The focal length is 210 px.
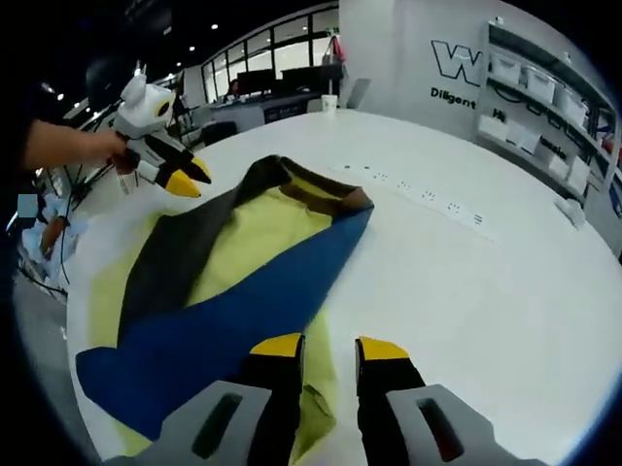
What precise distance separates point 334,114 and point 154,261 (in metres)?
0.830

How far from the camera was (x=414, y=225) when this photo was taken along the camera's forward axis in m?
0.225

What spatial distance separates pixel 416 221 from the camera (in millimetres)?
230

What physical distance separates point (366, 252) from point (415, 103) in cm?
246.6

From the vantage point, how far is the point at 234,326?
0.130 m

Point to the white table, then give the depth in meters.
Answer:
(466, 282), 0.166 meters

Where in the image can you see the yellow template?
(110,291)

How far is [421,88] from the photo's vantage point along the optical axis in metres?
1.615

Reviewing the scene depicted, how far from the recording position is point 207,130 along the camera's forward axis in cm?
198.5

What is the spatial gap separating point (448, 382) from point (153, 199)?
0.530 metres

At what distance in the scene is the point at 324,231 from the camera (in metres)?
0.191

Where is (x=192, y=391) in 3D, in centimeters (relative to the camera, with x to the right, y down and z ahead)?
(-8.8, 10.1, 9.0)

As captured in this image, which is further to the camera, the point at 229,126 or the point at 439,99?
the point at 229,126

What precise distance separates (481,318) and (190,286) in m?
0.273

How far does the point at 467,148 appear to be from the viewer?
1.647 feet

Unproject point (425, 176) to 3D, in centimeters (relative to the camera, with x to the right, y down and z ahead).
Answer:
(18.1, -11.8, 31.9)

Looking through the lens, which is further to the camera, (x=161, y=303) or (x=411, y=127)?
(x=411, y=127)

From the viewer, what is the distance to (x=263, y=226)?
0.221 m
